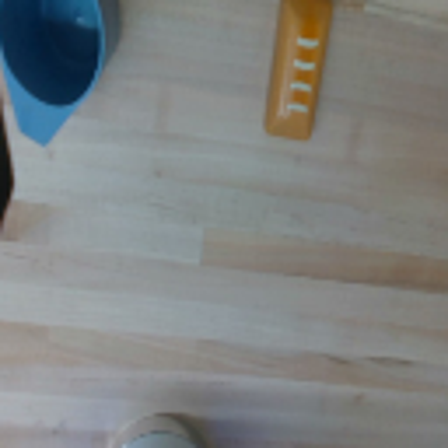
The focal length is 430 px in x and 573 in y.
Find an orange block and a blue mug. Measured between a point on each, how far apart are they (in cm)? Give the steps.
Orange block: pixel (302, 26), depth ≈ 39.5 cm
Blue mug: pixel (54, 54), depth ≈ 39.0 cm
Difference across the image ≈ 22.4 cm
Depth difference = 39.5 - 39.0 = 0.5 cm
Straight-line distance = √(difference across the image² + depth difference²) = √(22.4² + 0.5²) = 22.4 cm
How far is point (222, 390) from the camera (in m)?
0.532
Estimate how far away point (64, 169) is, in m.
0.435
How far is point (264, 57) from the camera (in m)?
0.428
